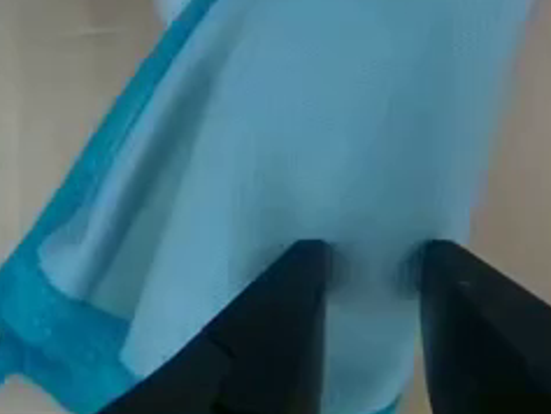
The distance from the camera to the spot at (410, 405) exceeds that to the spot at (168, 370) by eight centimetres.
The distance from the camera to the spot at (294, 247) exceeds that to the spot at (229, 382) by four centimetres.
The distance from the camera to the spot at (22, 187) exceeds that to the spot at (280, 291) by eight centimetres.
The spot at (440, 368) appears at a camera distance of nine centimetres.
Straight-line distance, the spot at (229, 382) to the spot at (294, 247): four centimetres.
